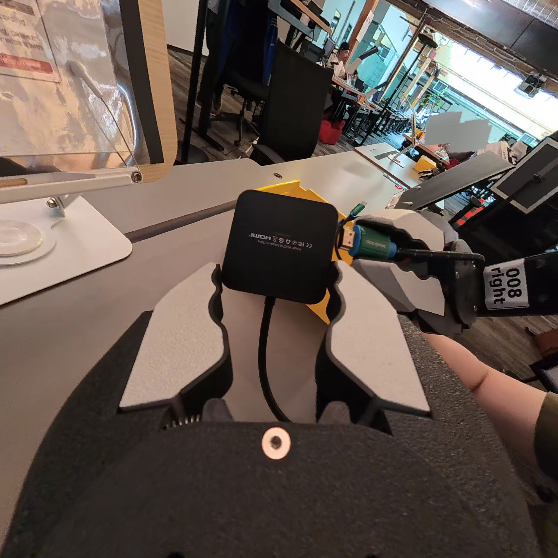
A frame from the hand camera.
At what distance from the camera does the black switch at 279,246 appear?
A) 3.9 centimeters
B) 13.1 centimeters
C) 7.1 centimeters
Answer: B
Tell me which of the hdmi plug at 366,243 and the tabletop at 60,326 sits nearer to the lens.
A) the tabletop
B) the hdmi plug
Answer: B
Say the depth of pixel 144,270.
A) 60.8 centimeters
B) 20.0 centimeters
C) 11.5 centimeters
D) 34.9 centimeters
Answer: D
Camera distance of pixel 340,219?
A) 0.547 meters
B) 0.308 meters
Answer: A
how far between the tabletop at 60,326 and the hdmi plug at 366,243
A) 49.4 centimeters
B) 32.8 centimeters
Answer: B
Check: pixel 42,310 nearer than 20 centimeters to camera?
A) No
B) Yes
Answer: A
